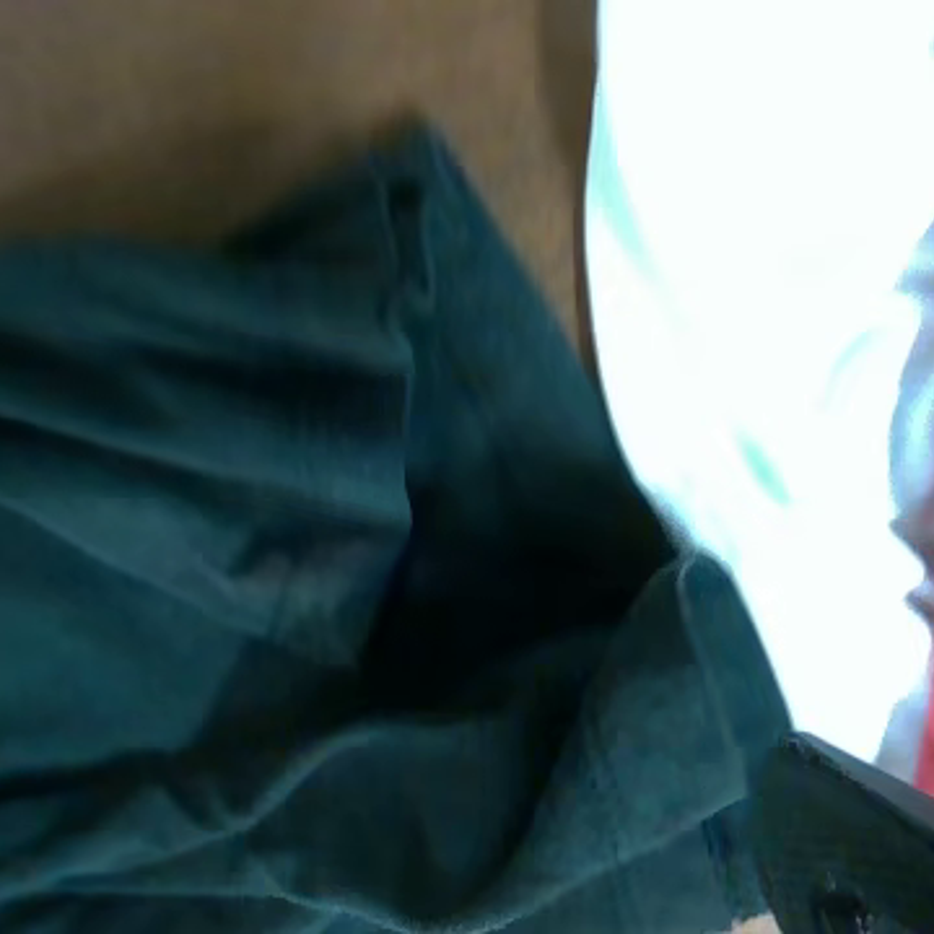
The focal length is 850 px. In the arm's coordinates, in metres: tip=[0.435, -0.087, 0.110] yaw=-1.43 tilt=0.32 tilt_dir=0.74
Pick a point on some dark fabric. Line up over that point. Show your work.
Dark fabric: pixel (188, 517)
Where the gripper would land: (449, 535)
Gap right in the picture ~ -0.063 m
Gap up in the picture ~ 0.003 m
Picture right, in the arm's axes = (cos(yaw), sin(yaw)) = (cos(-1.43), sin(-1.43)) = (0.140, -0.990)
Picture up, in the arm's axes = (-sin(yaw), cos(yaw)) = (0.990, 0.140)
Move = gap right * picture right + gap up * picture up = -0.063 * (0.140, -0.990) + 0.003 * (0.990, 0.140) = (-0.006, 0.063) m
New position = tip + move = (0.435, -0.087) + (-0.006, 0.063) = (0.429, -0.024) m
Length of the move = sqrt((-0.006)**2 + 0.063**2) = 0.063 m
Lined up already (within 0.02 m)? 0.063 >= 0.02, so no
